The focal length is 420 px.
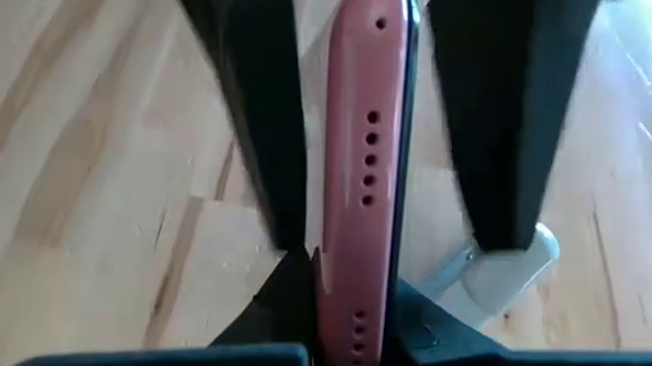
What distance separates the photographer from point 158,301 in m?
0.218

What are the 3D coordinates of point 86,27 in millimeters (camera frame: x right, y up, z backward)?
(-179, 116, -302)

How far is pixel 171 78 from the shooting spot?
29.1cm

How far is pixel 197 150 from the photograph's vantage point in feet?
0.875

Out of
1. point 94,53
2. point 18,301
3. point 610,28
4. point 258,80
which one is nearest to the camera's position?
point 258,80

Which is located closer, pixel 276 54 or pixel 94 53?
pixel 276 54

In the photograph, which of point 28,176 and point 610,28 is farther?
point 610,28

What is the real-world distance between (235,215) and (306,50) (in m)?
0.146

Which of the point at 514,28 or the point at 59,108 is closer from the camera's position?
the point at 514,28

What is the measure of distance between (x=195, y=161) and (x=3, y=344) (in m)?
0.141

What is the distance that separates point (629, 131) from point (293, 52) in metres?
0.355

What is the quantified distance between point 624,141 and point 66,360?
0.385m

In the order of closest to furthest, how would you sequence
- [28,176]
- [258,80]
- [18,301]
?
[258,80], [18,301], [28,176]

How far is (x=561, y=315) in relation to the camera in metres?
0.253

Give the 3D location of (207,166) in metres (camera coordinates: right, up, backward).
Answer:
(-0.076, 0.011, -0.262)

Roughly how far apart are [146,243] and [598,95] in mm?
354

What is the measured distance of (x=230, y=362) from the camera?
1.35 inches

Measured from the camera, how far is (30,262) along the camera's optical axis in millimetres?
215

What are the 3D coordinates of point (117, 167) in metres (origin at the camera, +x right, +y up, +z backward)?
(-0.130, 0.010, -0.251)

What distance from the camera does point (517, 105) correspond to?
0.259 feet

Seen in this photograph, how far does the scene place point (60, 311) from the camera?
207 mm

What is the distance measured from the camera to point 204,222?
244 mm
